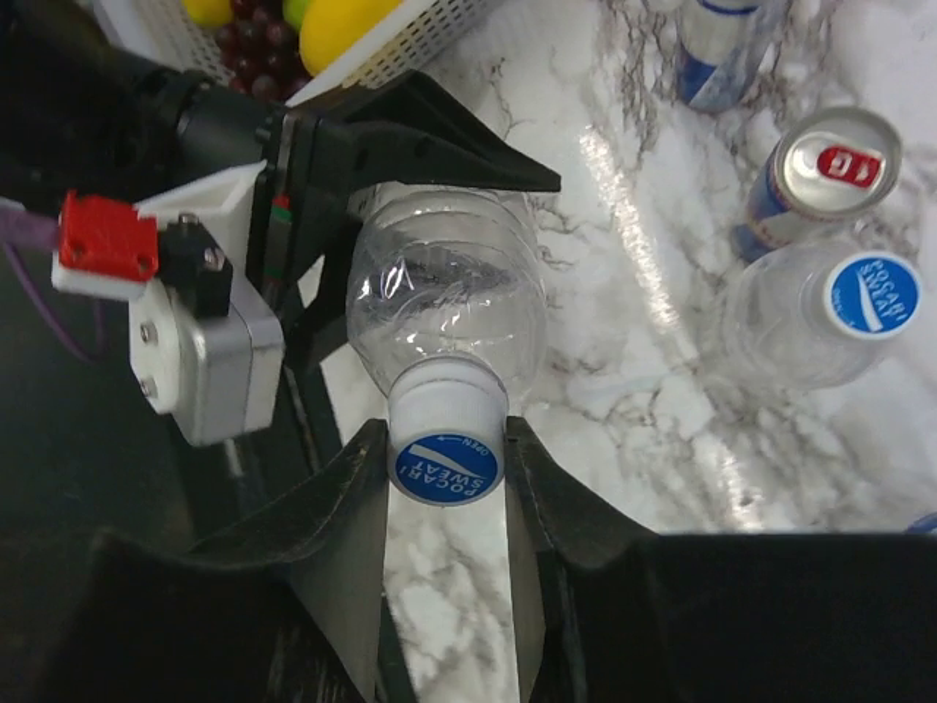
Distance from the claw tips to the bottle cap at column 447, row 403 is estimated at 2.3 cm.
